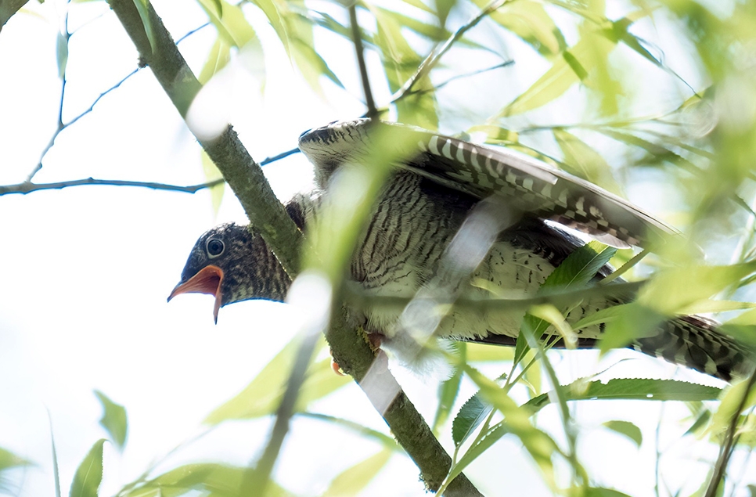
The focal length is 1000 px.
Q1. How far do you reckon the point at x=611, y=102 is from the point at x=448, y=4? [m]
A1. around 0.072 metres

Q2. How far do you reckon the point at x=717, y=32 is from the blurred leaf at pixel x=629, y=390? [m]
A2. around 0.201 metres

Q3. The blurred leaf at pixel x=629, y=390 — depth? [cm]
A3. around 47.9 centimetres

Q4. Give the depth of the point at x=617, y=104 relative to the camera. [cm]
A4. around 36.9 centimetres

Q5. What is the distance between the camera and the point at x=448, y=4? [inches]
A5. around 13.9 inches

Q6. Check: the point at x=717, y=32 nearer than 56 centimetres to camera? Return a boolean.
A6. true

